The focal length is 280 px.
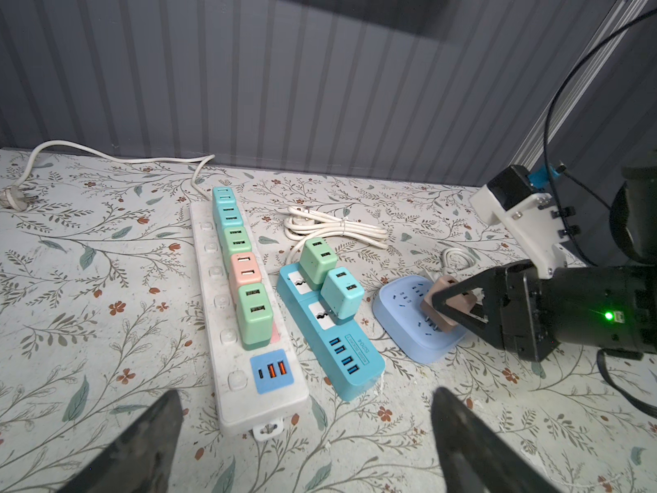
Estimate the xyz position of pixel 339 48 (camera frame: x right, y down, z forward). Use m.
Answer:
(0.019, -0.351, 0.528)

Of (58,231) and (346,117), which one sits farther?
(346,117)

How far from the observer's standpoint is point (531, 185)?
24.7 cm

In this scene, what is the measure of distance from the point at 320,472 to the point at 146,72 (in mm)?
607

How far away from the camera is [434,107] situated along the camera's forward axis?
657mm

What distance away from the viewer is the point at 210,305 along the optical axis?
283 mm

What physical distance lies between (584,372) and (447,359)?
0.196m

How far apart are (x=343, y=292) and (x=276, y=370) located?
0.094 m

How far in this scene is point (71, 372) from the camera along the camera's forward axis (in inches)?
9.11

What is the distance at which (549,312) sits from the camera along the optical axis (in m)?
0.233

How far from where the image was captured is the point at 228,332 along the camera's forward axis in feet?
0.871

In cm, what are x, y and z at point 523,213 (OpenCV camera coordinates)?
(16.7, -2.7, 25.4)

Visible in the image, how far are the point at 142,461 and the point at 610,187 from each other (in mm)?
889

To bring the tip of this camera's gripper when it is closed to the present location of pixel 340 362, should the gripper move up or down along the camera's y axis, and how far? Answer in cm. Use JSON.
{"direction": "down", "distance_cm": 5.6}

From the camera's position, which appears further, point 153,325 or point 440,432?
point 153,325

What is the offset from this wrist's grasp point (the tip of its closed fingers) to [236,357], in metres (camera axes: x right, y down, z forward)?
(-0.077, 0.046, 0.157)

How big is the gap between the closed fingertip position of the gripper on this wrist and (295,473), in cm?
18.2

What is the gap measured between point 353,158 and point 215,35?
0.366 metres

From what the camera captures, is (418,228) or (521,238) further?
(418,228)

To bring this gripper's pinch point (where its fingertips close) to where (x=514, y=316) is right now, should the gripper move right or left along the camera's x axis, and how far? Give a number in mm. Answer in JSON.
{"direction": "right", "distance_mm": 158}

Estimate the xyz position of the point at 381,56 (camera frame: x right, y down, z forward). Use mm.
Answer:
(102, -351, 557)

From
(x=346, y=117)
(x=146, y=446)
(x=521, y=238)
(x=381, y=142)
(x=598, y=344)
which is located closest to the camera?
(x=146, y=446)

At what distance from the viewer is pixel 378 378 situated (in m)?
0.287

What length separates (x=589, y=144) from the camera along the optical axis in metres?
0.686

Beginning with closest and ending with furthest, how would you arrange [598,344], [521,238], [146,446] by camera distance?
[146,446]
[598,344]
[521,238]

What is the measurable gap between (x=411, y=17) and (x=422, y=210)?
0.343 metres

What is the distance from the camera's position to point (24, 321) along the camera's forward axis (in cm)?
25.0
